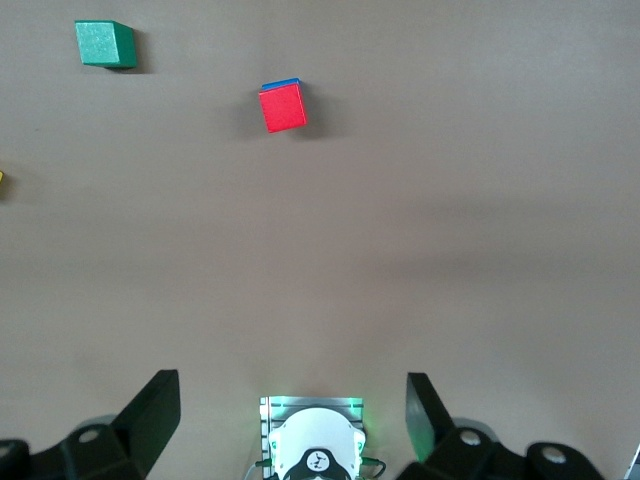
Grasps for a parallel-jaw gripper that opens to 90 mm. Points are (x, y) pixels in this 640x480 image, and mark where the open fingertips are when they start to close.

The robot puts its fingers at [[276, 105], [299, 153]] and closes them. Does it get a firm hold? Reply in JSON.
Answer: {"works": false, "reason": "finger_hits_object"}

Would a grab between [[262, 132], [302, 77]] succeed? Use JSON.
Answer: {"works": true}

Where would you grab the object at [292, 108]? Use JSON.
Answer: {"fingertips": [[258, 115], [312, 101]]}

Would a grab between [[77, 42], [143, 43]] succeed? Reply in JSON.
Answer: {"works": true}

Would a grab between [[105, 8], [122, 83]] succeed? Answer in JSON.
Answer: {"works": true}

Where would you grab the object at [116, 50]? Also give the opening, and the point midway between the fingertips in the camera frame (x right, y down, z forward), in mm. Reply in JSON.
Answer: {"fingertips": [[106, 16], [110, 74]], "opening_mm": 70, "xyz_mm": [-281, -256, 503]}

